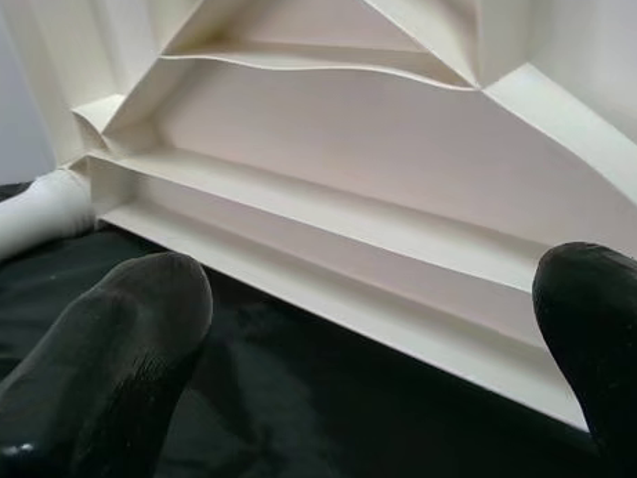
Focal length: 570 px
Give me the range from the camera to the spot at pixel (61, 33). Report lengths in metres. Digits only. 0.361
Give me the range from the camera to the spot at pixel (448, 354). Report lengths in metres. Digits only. 0.271
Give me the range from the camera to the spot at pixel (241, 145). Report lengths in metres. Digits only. 0.338
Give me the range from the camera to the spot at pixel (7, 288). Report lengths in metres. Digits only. 0.385
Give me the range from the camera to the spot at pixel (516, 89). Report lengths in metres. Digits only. 0.187
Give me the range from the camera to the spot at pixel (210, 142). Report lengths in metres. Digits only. 0.357
